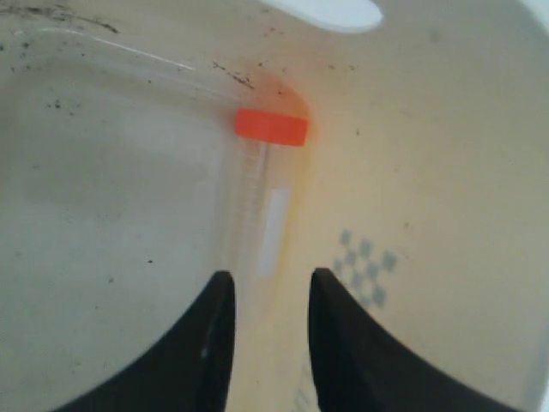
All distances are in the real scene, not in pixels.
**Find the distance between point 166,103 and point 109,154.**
3.3 cm

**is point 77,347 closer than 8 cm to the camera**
no

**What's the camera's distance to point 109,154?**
18.4 cm

